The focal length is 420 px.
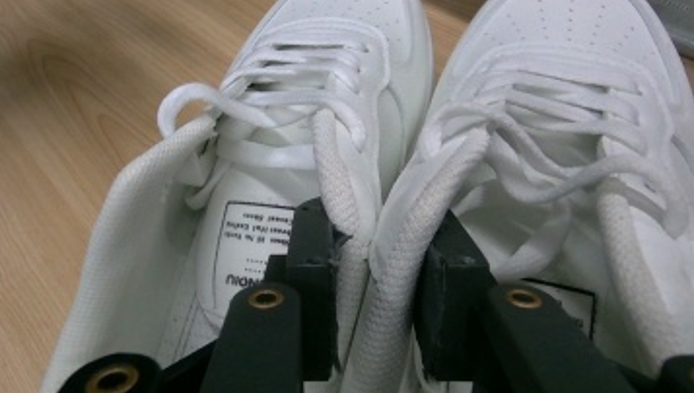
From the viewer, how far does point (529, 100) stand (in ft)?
0.45

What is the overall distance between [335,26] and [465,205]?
3.66 inches

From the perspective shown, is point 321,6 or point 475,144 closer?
point 475,144

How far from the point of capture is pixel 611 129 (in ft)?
0.38

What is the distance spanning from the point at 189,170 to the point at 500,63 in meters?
0.12

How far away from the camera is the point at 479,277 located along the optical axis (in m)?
0.08

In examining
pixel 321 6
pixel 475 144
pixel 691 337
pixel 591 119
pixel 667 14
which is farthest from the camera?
pixel 667 14

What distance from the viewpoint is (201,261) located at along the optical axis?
13.9 cm

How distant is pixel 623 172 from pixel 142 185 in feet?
0.36

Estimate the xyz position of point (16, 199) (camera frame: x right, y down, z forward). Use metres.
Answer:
(-0.193, 0.002, 0.240)

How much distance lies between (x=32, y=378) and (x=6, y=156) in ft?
0.48

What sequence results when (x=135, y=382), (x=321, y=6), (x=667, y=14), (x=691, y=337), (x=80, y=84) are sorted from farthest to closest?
(x=80, y=84) > (x=667, y=14) > (x=321, y=6) > (x=691, y=337) > (x=135, y=382)

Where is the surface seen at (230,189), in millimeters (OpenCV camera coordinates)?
(-40, -2, 146)

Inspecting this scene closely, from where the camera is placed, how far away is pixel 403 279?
88mm

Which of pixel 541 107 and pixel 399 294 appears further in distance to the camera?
pixel 541 107

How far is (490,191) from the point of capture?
127 millimetres

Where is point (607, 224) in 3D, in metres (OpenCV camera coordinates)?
(0.057, 0.006, 0.093)

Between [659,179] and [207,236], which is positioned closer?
[659,179]

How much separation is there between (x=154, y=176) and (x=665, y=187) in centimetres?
11.7

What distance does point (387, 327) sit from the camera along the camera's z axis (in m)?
0.09

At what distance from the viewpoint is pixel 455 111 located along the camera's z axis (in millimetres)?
128

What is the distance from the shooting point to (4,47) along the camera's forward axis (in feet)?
1.03

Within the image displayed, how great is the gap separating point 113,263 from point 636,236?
0.373ft
